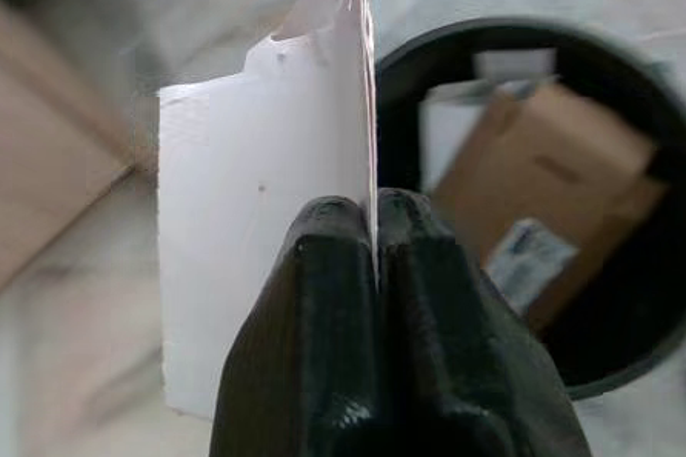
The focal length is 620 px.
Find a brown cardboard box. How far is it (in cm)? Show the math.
Location: (551, 159)
Edge pixels: (474, 130), (611, 251)
Apparent span = sqrt((611 - 474)**2 + (251 - 130)**2) = 183 px
Actual span ~ 15.3 cm
Distance from the camera = focal length * actual span / apparent span = 620 * 15.3 / 183 = 51.8 cm
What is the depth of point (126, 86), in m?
0.871
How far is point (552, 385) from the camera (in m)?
0.062
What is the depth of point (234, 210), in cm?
14.7
